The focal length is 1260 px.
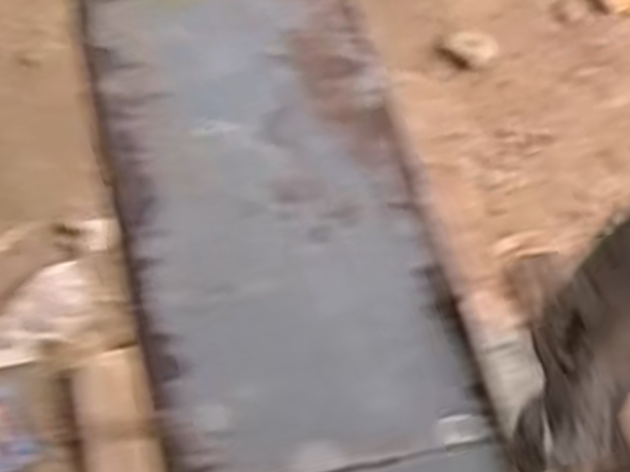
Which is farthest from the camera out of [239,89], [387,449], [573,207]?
[573,207]

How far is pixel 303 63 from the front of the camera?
0.641 metres

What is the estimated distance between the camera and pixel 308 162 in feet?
1.999

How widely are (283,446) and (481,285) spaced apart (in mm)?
490

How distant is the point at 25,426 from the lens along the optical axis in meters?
0.976

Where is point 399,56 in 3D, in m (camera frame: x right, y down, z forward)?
(0.077, -0.164, 1.139)

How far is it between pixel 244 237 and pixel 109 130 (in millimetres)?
91

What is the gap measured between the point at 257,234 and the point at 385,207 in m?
0.062

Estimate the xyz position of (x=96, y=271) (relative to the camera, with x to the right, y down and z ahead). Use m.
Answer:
(-0.179, 0.029, 1.037)

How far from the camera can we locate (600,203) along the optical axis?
3.467 feet

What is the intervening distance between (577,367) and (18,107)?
0.854 metres

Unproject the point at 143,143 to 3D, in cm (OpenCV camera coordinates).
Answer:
(-8.4, -4.5, 61.2)

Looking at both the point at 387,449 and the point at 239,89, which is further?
the point at 239,89

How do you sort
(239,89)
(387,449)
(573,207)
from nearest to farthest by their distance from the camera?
(387,449), (239,89), (573,207)

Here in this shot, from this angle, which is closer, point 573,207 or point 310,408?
point 310,408

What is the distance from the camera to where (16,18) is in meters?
1.173

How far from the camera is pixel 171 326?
566mm

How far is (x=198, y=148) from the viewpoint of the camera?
2.009 feet

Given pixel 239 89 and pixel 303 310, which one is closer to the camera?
pixel 303 310

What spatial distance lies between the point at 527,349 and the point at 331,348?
0.441m

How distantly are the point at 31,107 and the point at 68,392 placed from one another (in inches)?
11.03

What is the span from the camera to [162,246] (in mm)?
586

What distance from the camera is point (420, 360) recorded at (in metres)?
0.558
